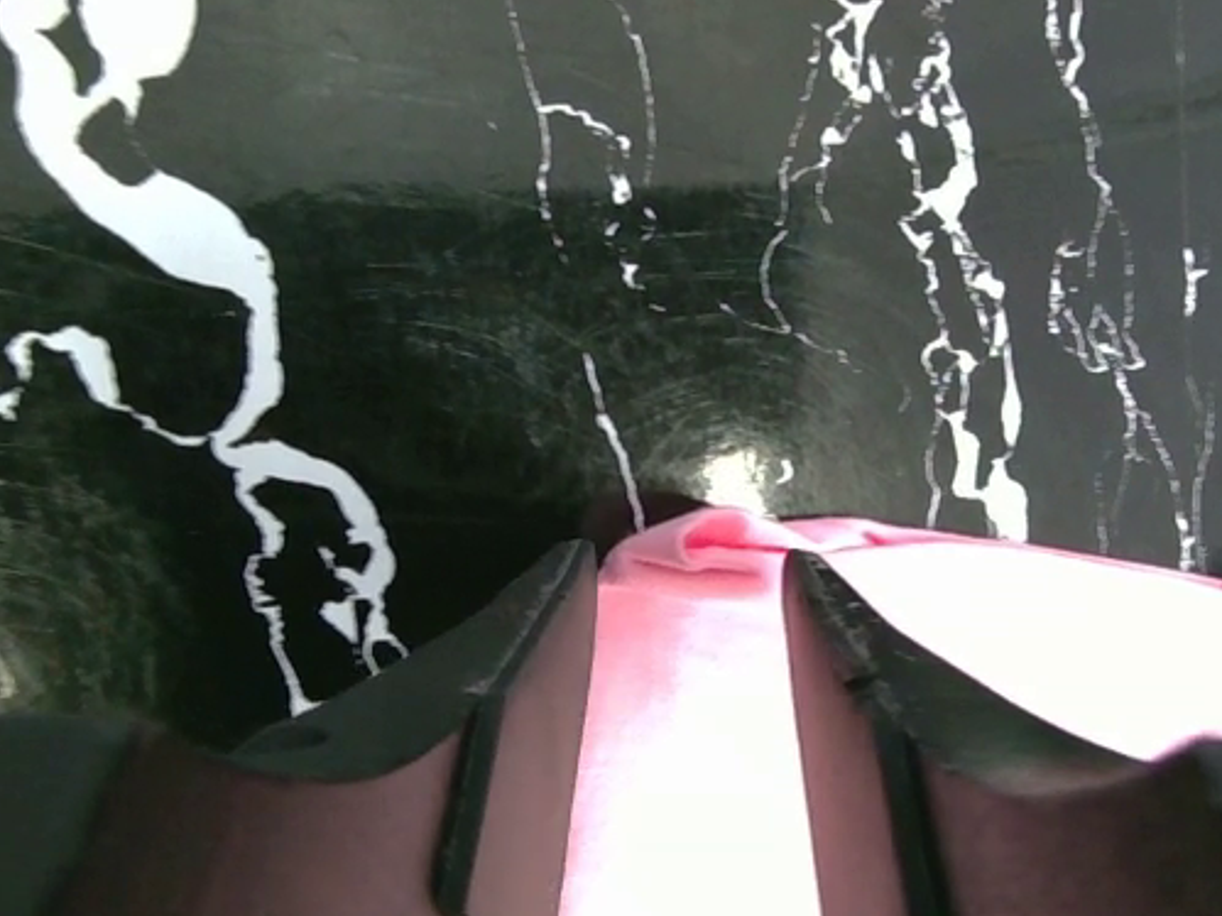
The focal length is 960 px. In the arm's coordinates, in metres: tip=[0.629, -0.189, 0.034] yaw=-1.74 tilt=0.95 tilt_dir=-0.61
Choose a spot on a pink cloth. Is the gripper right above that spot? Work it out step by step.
Pink cloth: at (691, 912)
Going straight down, the gripper lands at: (659, 565)
Gap right in the picture ~ 0.011 m
Gap up in the picture ~ -0.064 m
Picture right, in the arm's axes = (cos(yaw), sin(yaw)) = (cos(-1.74), sin(-1.74)) = (-0.168, -0.986)
Picture up, in the arm's axes = (-sin(yaw), cos(yaw)) = (0.986, -0.168)
Move = gap right * picture right + gap up * picture up = 0.011 * (-0.168, -0.986) + (-0.064) * (0.986, -0.168) = (-0.065, 0.000) m
Target = tip + move = (0.629, -0.189) + (-0.065, 0.000) = (0.564, -0.189) m
Distance to move = sqrt((-0.065)**2 + 0.000**2) = 0.065 m
Lined up (within 0.02 m)? 0.065 >= 0.02, so no
